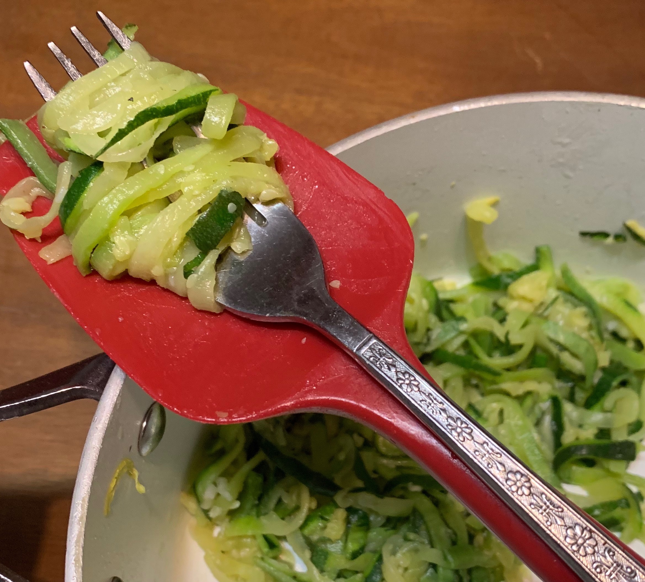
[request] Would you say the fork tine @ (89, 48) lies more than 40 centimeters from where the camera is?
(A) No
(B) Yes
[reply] A
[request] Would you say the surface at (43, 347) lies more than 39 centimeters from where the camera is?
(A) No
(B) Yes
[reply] A
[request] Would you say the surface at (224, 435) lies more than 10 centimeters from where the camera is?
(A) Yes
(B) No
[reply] A
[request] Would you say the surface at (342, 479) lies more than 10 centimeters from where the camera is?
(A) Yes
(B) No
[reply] A
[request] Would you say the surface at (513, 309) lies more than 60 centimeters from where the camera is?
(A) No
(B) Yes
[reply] A
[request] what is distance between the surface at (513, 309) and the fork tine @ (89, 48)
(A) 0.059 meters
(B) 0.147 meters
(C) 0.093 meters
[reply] B
